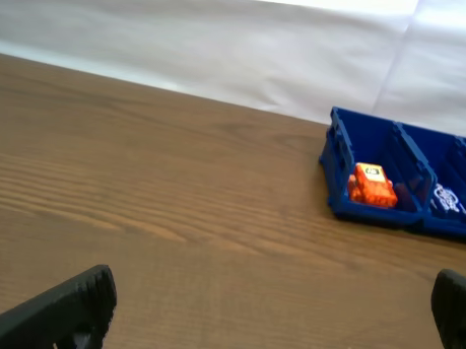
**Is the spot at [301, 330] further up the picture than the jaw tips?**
no

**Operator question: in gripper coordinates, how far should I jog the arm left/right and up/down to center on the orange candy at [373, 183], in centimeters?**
right: 10.9 / down: 11.9

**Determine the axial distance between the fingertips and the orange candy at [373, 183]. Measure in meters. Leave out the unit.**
0.281

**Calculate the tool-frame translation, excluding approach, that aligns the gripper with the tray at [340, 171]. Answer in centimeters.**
right: 7.1 / down: 11.1

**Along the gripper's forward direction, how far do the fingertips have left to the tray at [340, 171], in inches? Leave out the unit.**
11.5

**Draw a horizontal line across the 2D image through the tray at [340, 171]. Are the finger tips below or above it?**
below

